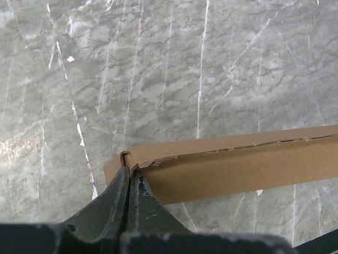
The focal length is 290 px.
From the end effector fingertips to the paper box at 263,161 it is 75 millimeters.
